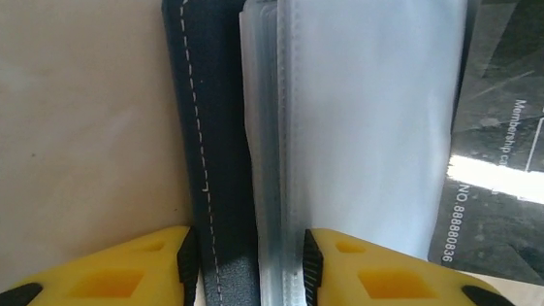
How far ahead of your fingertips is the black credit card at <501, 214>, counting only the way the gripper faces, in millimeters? Close to 16 mm.
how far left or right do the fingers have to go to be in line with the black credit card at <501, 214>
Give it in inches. It comes to 2.8 in to the right.
